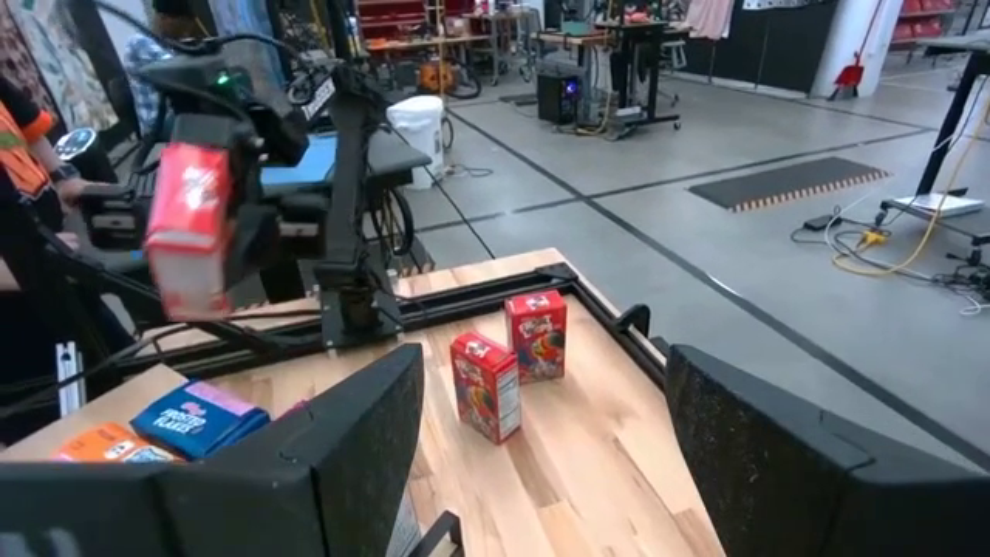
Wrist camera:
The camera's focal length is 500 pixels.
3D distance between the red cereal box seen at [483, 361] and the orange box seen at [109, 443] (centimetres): 34.6
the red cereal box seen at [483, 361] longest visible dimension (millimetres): 134
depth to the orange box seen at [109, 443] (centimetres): 27.1
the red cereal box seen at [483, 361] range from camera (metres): 0.557
